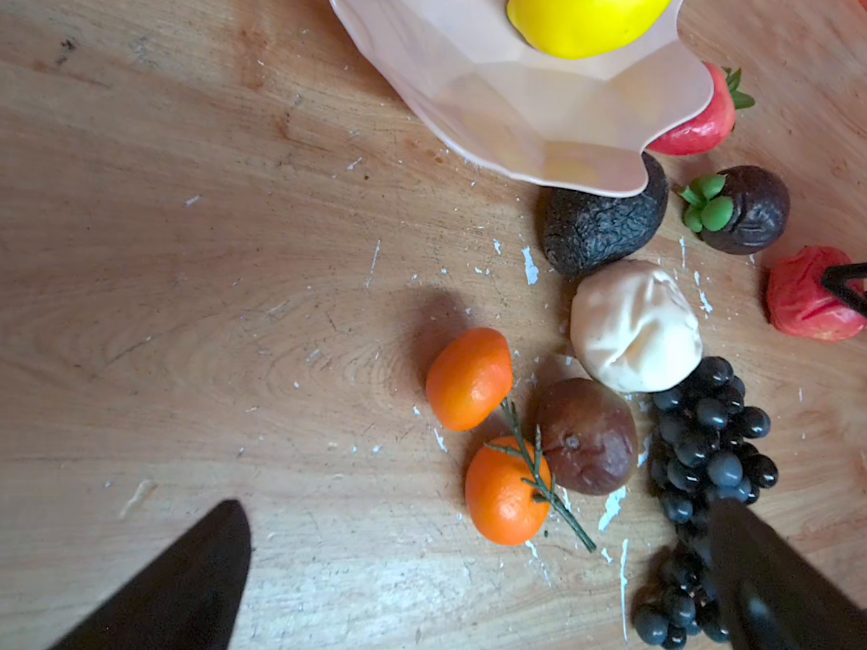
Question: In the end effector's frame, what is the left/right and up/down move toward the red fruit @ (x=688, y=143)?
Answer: Correction is 14.8 centimetres right and 0.5 centimetres up.

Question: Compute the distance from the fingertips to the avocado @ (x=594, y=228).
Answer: I estimate 17.4 centimetres.

